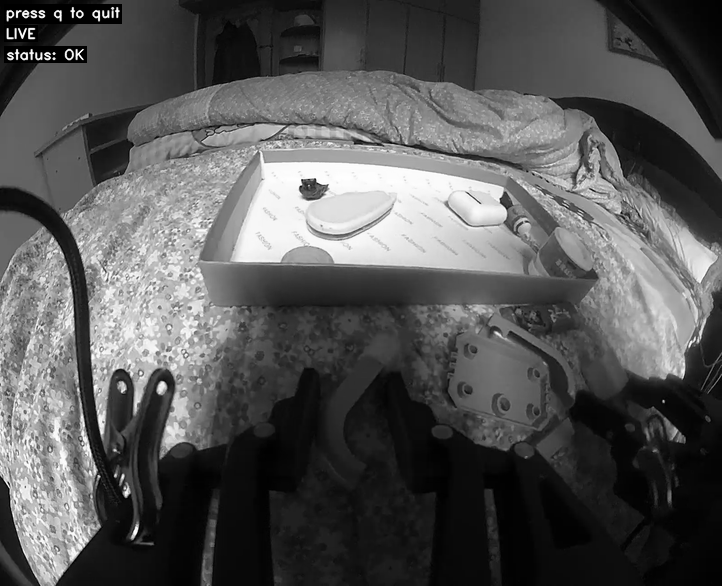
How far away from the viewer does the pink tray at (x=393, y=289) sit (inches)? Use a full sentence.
The distance between the lens and the pink tray at (x=393, y=289) is 5.7 inches.
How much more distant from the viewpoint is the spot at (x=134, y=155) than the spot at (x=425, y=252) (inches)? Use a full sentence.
The extra depth of the spot at (x=134, y=155) over the spot at (x=425, y=252) is 13.7 inches.
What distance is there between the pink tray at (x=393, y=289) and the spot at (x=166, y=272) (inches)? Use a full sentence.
The pink tray at (x=393, y=289) and the spot at (x=166, y=272) sit about 5.9 inches from each other.
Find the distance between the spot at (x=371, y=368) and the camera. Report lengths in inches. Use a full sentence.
Looking through the camera, the spot at (x=371, y=368) is about 4.4 inches away.
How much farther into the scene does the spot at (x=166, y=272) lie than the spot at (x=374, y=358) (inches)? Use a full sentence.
Compared with the spot at (x=374, y=358), the spot at (x=166, y=272) is farther from the lens by 1.6 inches.
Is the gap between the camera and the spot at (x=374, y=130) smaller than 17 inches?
No.
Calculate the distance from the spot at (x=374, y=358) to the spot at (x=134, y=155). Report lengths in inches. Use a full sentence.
Measured point to point, the spot at (x=374, y=358) and the spot at (x=134, y=155) are 35.8 inches apart.
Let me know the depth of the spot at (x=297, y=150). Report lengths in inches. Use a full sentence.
The distance from the camera to the spot at (x=297, y=150) is 9.1 inches.
